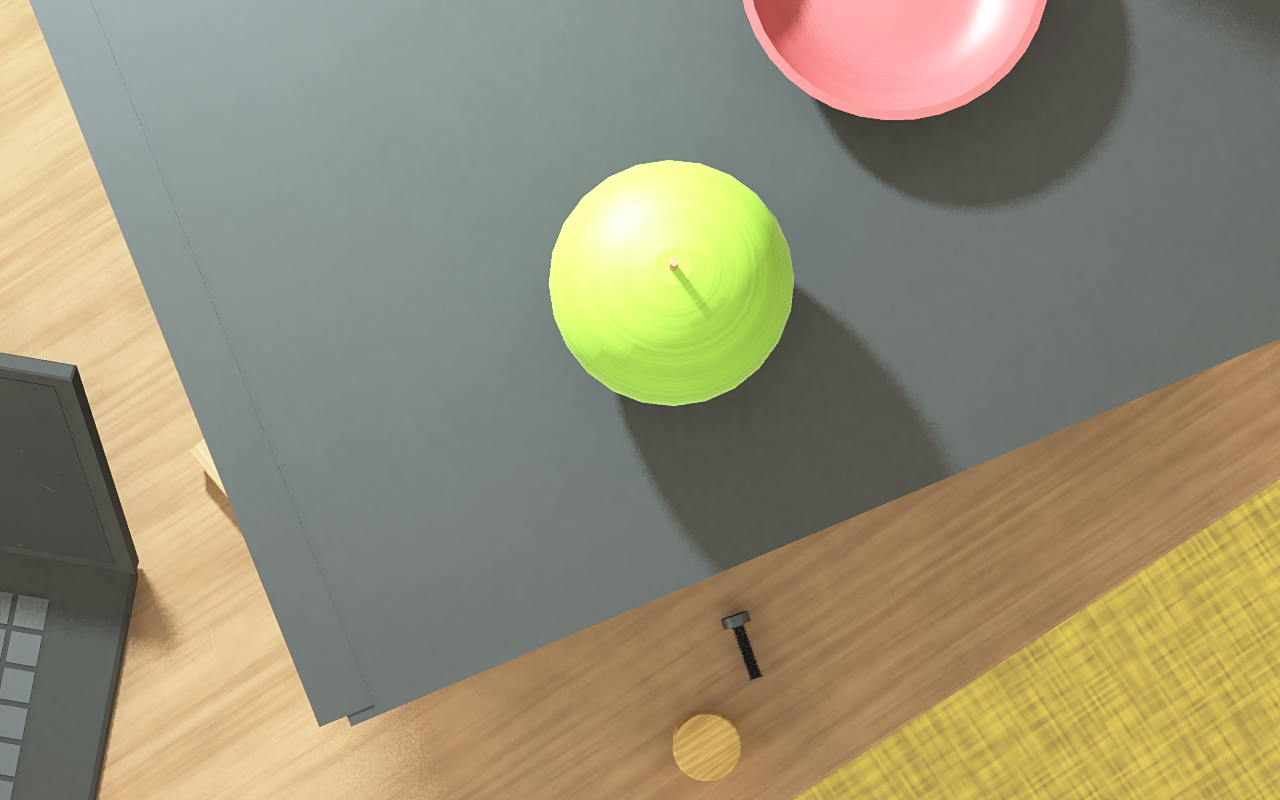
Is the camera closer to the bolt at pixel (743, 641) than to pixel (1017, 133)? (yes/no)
No
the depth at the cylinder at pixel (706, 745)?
44.8 inches
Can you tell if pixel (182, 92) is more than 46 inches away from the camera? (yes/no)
No
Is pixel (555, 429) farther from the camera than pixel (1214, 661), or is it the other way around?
Pixel (1214, 661)
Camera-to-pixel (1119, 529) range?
46.3 inches
